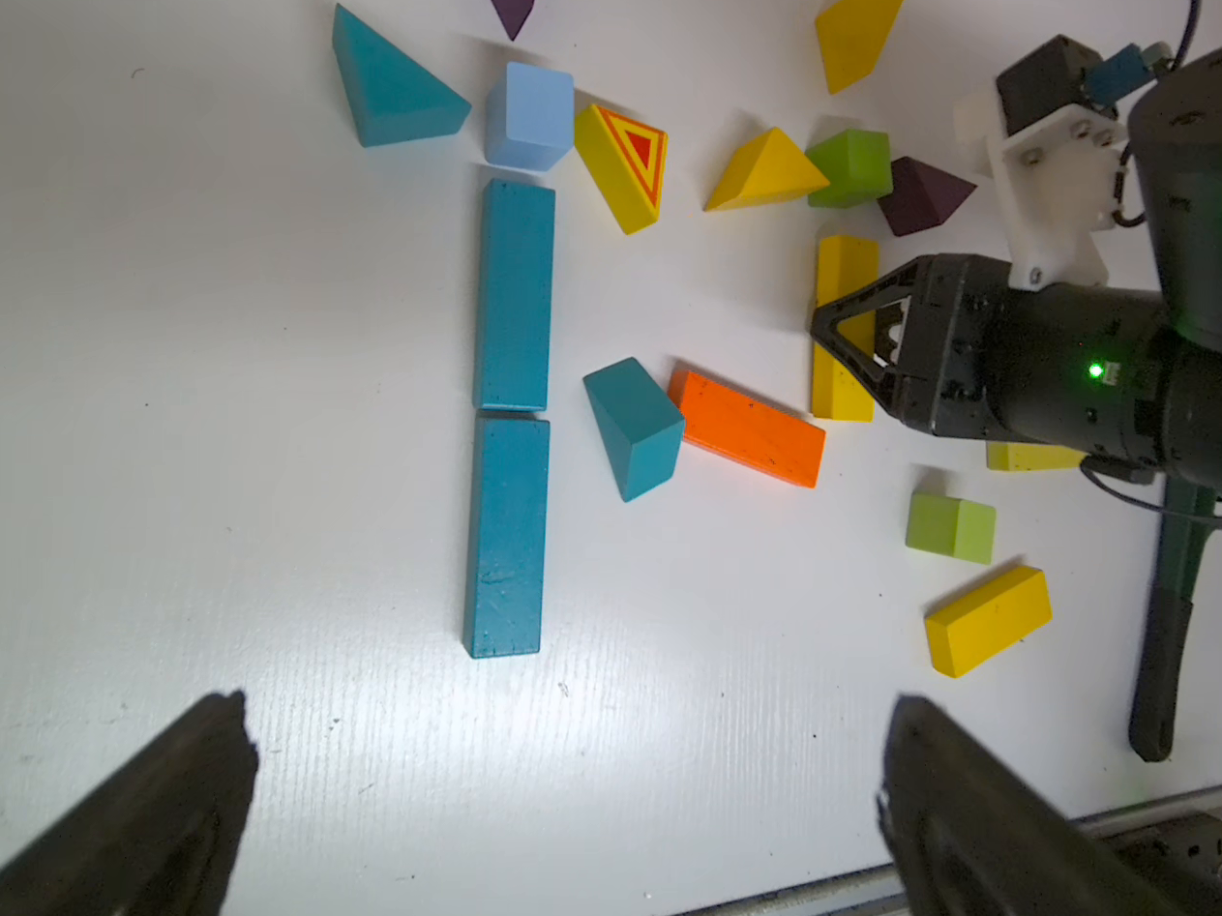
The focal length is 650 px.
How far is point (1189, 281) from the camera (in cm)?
18.4
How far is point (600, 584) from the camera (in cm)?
29.3
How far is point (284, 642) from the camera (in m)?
0.24
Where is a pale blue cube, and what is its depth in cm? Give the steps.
Position in the image: (533, 96)
Opposite edges: (487, 117), (573, 117)
Span in the image = 573 - 487 = 86 px
True span ≈ 3.5 cm
Distance from the camera = focal length · true span / span in the image = 650 · 3.5 / 86 = 26.5 cm
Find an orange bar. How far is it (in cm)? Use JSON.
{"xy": [746, 430], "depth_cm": 31.4}
